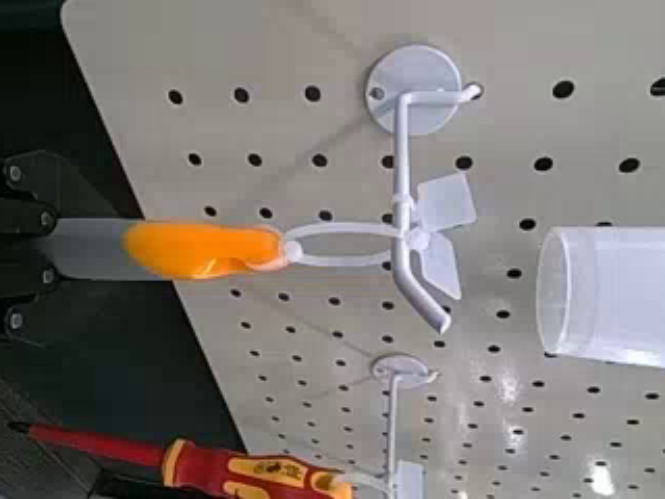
**The surface at (x=634, y=192): less than 30cm from camera?**
Yes.

**Find an orange handle and give the pixel.**
(x=196, y=250)

**Find a white hook and give the pixel.**
(x=404, y=152)

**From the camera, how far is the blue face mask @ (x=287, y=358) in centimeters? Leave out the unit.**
Not in this picture.

**Depth of the surface at (x=466, y=358) from the viewer in centimeters? Leave out the unit.**
26.2

